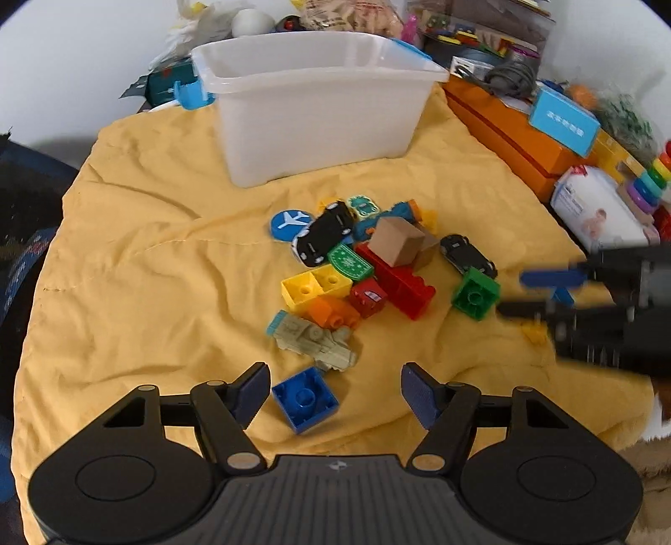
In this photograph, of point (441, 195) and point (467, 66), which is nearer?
point (441, 195)

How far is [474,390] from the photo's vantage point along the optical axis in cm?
9.2

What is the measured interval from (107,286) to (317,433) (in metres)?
0.223

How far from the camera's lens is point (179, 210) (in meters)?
0.283

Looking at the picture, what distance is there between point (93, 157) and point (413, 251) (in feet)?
1.452

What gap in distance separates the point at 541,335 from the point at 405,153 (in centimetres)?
29.8

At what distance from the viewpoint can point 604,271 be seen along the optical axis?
0.157 m

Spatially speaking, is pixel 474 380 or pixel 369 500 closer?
pixel 369 500

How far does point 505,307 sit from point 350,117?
0.822ft

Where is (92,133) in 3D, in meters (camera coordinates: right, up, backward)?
(-0.689, 0.465, -0.589)

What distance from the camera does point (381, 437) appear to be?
0.617 ft

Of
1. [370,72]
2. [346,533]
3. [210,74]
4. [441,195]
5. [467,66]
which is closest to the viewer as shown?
[346,533]

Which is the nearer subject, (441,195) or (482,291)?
(482,291)

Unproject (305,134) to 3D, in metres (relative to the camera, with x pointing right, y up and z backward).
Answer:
(-0.032, 0.172, -0.297)

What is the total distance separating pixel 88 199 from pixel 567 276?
19.23 inches

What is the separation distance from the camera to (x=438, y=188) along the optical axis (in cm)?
34.3

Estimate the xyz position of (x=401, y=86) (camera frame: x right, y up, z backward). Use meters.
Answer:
(0.072, 0.232, -0.281)

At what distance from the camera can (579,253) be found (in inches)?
12.00

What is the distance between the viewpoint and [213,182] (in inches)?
12.82

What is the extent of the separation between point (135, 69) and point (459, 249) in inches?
33.44

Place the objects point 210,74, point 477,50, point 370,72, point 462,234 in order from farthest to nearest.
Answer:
point 477,50, point 462,234, point 370,72, point 210,74

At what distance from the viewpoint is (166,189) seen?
311 mm

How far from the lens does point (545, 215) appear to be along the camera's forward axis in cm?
34.2
